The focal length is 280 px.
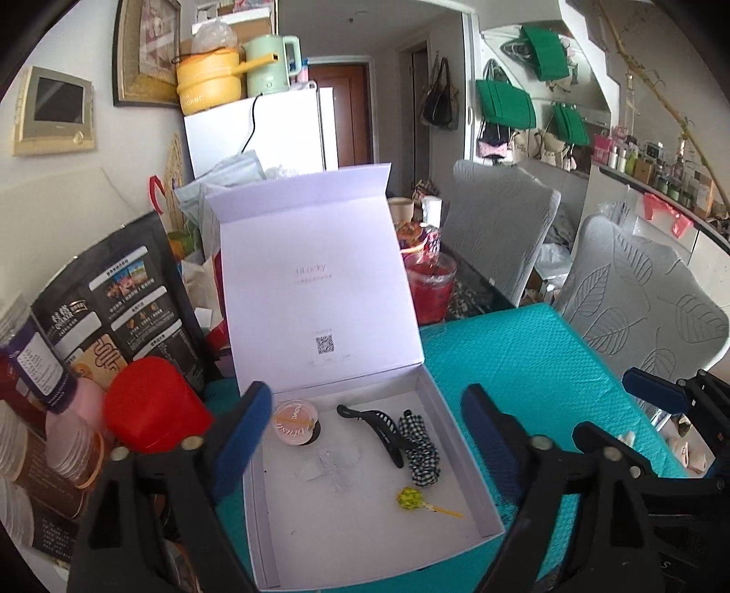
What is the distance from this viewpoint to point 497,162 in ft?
5.273

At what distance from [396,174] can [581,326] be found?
10.154 ft

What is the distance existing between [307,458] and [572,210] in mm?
2156

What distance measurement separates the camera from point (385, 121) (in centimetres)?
285.2

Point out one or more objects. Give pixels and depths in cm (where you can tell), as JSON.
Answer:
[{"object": "checked scrunchie", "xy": [420, 451], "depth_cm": 26.9}, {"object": "yellow-green lollipop", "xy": [411, 497], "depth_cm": 23.0}, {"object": "pink round compact", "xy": [293, 422], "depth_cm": 28.9}, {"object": "black printed bag", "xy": [119, 310]}, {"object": "white box", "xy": [456, 438], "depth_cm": 25.7}, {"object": "red cup", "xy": [151, 406], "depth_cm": 18.2}]

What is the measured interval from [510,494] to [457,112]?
220.4 cm

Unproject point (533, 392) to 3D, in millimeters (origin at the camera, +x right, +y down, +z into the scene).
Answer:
(242, 119, 334)

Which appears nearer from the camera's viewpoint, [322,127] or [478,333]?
[478,333]

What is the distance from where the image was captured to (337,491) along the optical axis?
10.16 inches

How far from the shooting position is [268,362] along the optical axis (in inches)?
11.97

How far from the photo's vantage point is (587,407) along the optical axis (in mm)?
295

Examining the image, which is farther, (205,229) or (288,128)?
(288,128)

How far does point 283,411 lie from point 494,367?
0.977ft

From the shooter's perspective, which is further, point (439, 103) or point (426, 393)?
point (439, 103)

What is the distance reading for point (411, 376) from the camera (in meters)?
0.338

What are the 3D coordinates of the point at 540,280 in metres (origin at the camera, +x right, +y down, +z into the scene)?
(1.074, -0.174, 1.449)

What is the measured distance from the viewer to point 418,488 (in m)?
0.254

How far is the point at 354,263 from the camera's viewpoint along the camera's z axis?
1.090 ft
